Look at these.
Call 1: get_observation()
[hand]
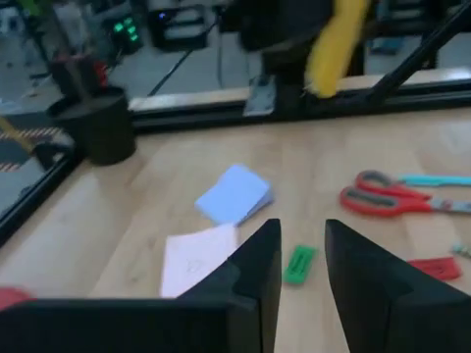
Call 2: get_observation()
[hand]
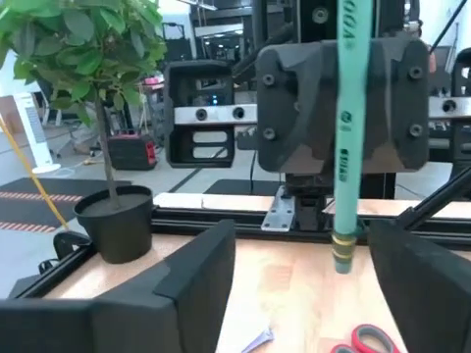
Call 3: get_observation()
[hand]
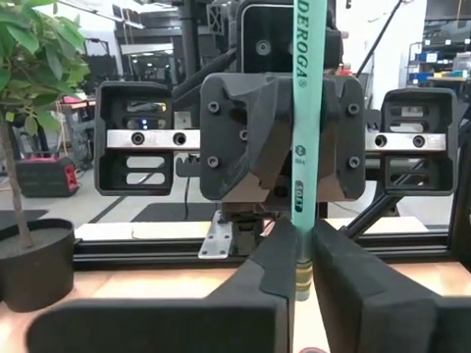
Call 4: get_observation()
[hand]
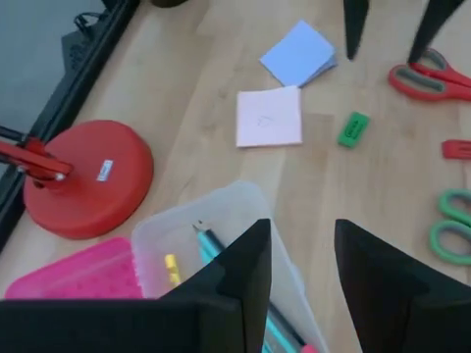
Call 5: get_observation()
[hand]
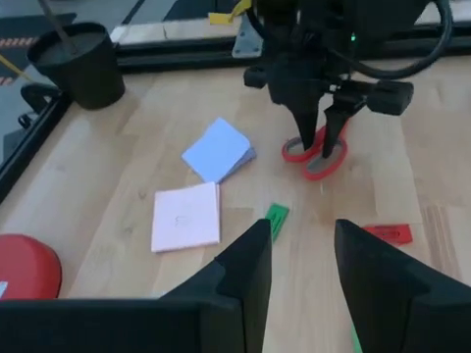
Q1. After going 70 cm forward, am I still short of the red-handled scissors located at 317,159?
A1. No.

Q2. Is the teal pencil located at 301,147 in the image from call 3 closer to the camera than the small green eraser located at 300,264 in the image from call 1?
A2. Yes.

